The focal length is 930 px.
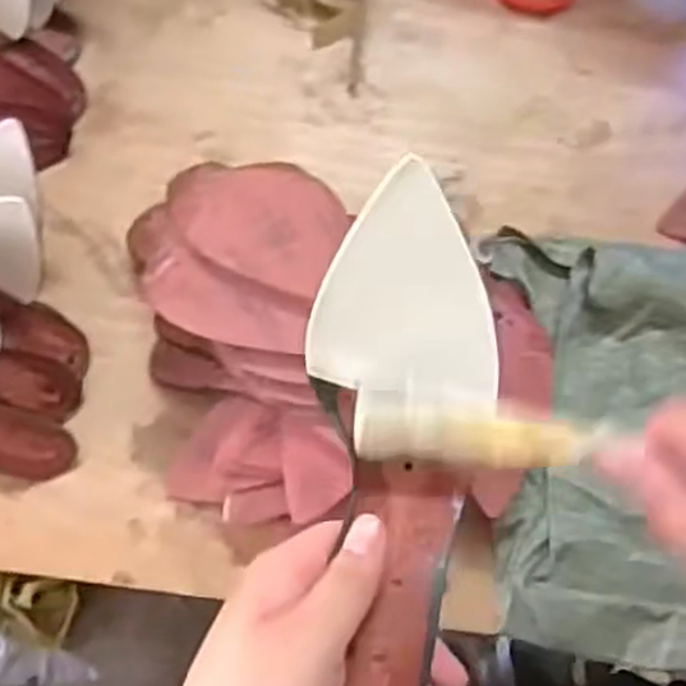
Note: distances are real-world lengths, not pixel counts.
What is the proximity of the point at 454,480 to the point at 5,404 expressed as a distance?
1.223 ft

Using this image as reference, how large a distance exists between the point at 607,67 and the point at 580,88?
30 millimetres

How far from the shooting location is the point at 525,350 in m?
0.606

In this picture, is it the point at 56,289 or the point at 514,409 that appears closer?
the point at 514,409

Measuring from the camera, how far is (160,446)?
66.7cm

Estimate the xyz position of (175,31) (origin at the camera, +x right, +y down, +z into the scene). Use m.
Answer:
(-0.135, -0.251, 0.743)

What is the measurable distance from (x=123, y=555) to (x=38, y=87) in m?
0.345

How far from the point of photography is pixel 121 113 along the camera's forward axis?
0.730 metres

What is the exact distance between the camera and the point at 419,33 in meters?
0.749

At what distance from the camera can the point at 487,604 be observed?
62.3 cm

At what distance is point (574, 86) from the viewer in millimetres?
738

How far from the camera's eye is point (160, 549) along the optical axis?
25.50 inches

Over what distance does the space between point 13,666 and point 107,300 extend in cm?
77.0

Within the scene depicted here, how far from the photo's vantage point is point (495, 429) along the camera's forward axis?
36.1 cm

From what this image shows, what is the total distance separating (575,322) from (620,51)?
24.0 cm

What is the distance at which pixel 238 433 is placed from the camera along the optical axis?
0.602 m

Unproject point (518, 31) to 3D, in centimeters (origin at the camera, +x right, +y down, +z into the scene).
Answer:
(14.4, -25.6, 75.6)

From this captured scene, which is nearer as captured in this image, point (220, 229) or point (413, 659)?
point (413, 659)

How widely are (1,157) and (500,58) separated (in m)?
0.393

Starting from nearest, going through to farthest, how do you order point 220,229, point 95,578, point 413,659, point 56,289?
point 413,659
point 220,229
point 95,578
point 56,289

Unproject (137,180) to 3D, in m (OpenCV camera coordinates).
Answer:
(-0.158, -0.125, 0.713)

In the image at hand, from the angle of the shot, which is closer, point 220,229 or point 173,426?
point 220,229

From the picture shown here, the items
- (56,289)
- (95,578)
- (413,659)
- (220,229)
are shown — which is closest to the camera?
(413,659)
